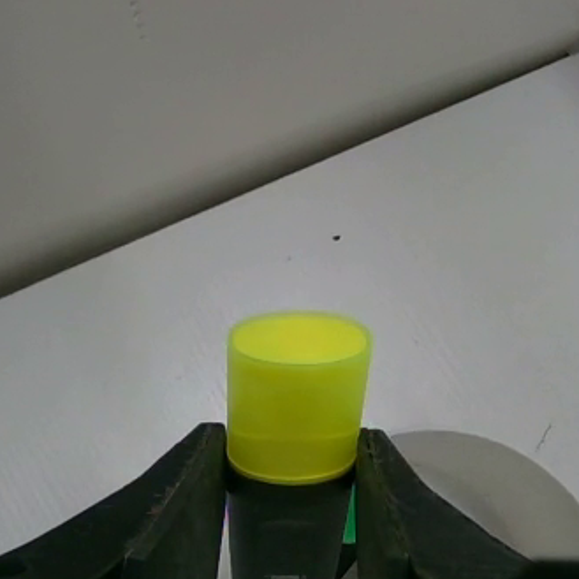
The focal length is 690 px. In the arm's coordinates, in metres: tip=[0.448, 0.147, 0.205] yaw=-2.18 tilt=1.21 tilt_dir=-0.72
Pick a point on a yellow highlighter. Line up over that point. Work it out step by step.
Yellow highlighter: at (298, 365)
Spot straight below the gripper: (287, 441)
Offset right in the picture ≈ -0.006 m
Offset up in the picture ≈ 0.007 m
Picture right, in the arm's axes = (cos(yaw), sin(yaw)) = (cos(-2.18), sin(-2.18)) = (-0.572, -0.820)
Picture up, in the arm's axes = (-sin(yaw), cos(yaw)) = (0.820, -0.572)
Move = offset right · picture right + offset up · picture up = -0.006 · (-0.572, -0.820) + 0.007 · (0.820, -0.572) = (0.009, 0.001) m
New position = tip + move = (0.448, 0.147) + (0.009, 0.001) = (0.457, 0.148) m
Length of the move = √(0.009² + 0.001²) = 0.009 m
Lined up before moving (within 0.02 m)? 0.009 < 0.02, so yes
